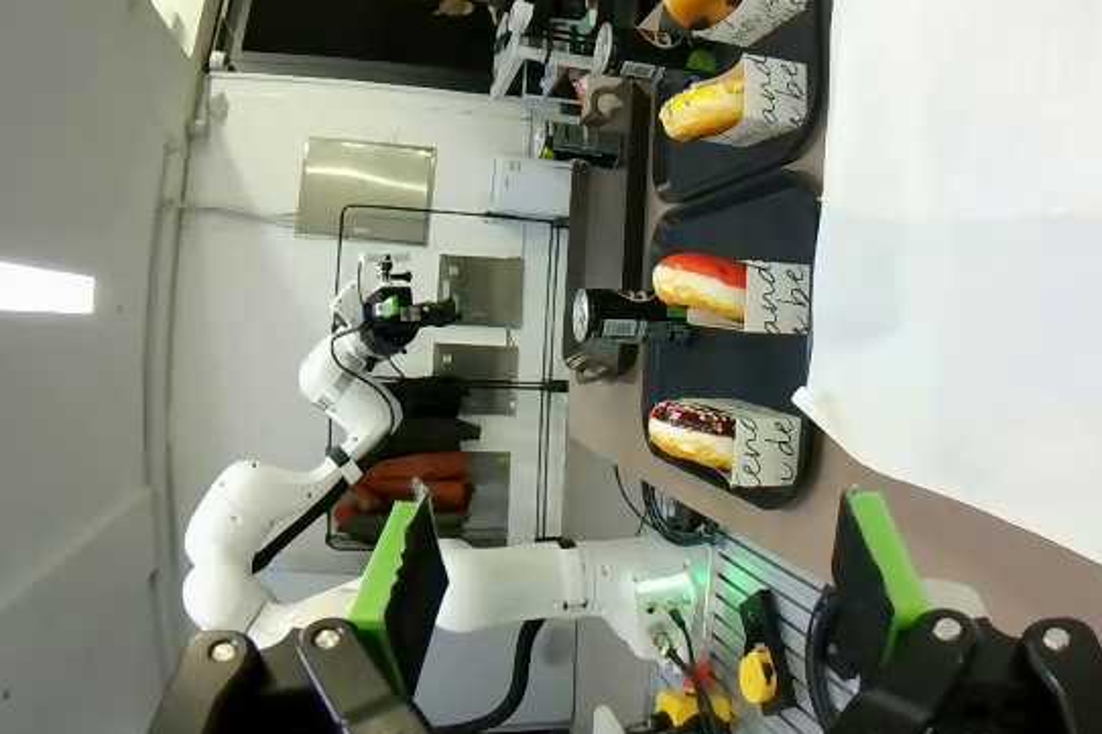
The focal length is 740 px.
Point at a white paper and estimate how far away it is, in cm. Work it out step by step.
Position in the image: (777, 287)
Endpoints: (777, 263), (777, 334)
Apparent size = 334 − 263 = 71 px
Real size ≈ 4.9 cm
Distance = focal length × real size ÷ apparent size = 740 × 4.9 ÷ 71 = 51.1 cm
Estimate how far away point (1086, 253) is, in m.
0.271
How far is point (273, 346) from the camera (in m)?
2.924
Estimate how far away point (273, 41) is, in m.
2.921
